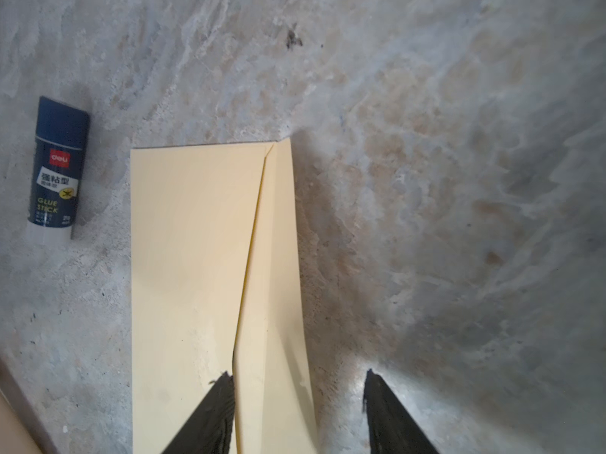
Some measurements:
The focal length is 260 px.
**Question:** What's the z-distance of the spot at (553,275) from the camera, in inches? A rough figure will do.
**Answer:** About 3 inches

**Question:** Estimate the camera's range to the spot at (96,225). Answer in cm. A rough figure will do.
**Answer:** About 19 centimeters

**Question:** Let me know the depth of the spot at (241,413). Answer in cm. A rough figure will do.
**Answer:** About 14 centimeters

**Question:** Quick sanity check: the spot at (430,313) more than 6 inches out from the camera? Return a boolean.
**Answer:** False

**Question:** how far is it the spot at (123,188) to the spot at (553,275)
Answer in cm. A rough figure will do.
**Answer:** About 23 centimeters

